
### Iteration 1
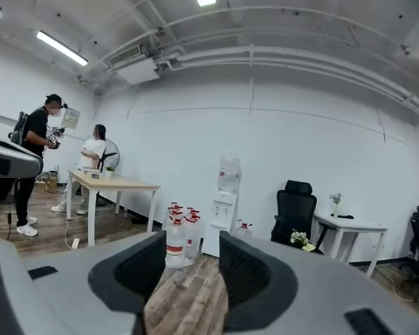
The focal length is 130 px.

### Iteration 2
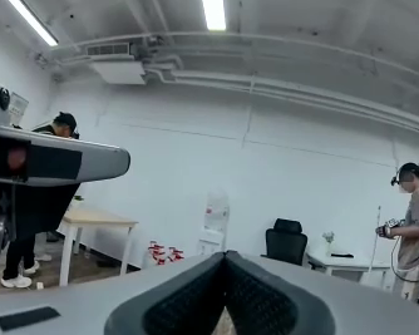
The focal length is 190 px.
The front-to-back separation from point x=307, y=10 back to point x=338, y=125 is 0.6 m.
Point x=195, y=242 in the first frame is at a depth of 1.4 m.
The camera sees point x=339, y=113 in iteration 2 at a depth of 2.5 m.
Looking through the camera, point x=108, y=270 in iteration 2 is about 2.2 m away.
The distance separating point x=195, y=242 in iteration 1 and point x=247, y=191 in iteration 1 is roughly 0.9 m.
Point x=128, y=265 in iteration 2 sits 2.4 m from the camera.
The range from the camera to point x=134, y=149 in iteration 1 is 2.3 m.
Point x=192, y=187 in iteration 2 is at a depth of 2.5 m.
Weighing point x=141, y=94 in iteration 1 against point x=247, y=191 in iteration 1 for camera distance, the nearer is point x=247, y=191 in iteration 1.
